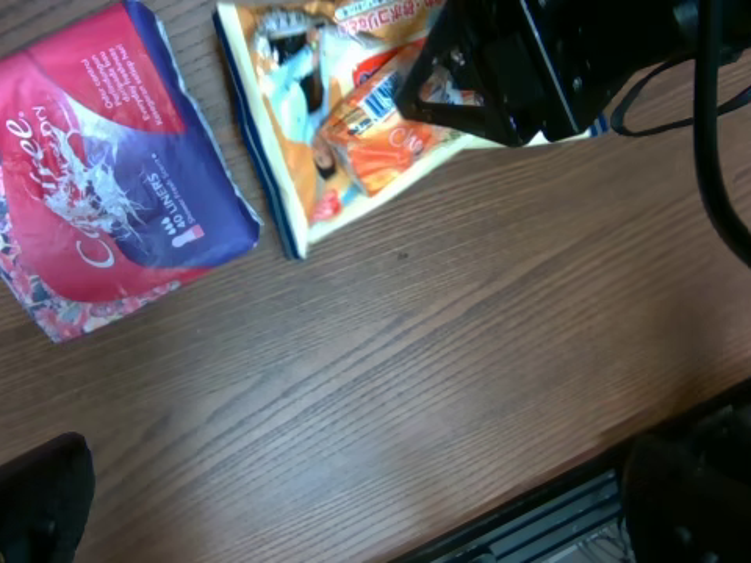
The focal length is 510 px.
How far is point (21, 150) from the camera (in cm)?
22.9
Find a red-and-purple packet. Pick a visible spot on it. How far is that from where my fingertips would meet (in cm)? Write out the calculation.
Where the fingertips would meet: at (344, 462), depth ≈ 9.5 cm
Red-and-purple packet: at (63, 147), depth ≈ 23.3 cm
Ahead = object depth - fingertip depth = 23.3 - 9.5 = 13.8 cm
Right of the fingertips ≈ -13.1 cm
Down from the fingertips ≈ -9.6 cm
Straight-line distance = √(ahead² + right² + down²) = √(13.8² + (-13.1)² + (-9.6)²) = 21.3 cm
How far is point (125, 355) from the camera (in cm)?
32.2
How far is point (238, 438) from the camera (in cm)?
35.6
